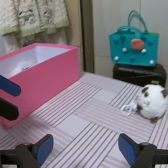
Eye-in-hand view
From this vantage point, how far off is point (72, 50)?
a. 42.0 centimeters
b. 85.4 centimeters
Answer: a
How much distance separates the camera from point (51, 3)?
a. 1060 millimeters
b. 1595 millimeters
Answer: a
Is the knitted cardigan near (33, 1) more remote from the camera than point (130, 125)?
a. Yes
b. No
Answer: a
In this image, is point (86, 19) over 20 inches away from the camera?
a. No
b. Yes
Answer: b
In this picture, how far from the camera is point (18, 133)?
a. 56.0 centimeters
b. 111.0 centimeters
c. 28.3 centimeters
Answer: c
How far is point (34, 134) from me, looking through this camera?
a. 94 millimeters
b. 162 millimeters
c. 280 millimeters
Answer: c
